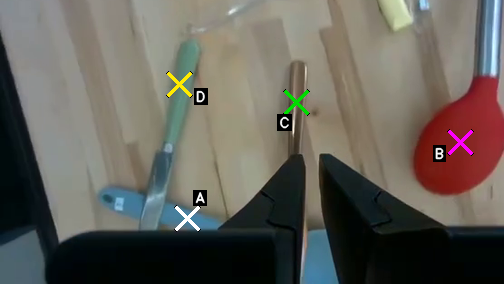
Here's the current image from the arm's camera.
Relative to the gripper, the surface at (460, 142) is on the right.
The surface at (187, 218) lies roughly 0.21 m from the fingertips.
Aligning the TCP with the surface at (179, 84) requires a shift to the left.
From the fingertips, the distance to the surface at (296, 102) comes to 0.17 m.
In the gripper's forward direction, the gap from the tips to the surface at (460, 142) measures 0.13 m.
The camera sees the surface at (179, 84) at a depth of 0.27 m.
